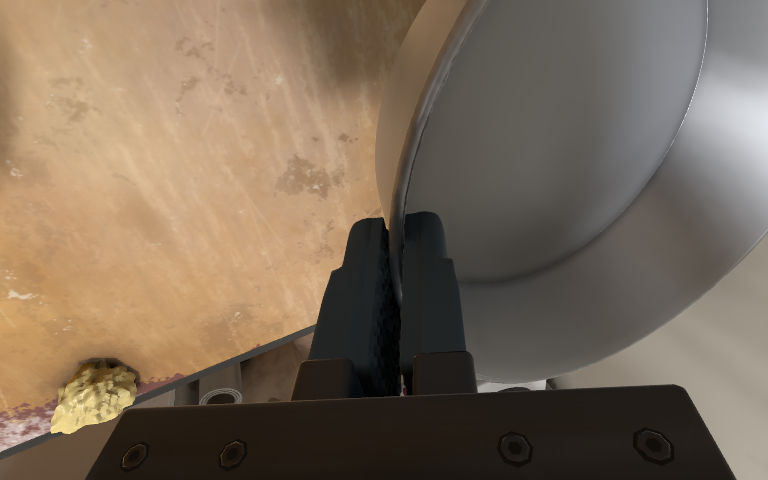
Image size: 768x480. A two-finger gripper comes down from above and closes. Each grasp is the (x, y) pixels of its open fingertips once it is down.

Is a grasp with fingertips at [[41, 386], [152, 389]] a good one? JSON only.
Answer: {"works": true}

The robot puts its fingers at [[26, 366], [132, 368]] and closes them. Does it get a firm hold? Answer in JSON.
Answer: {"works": false, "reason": "slips"}

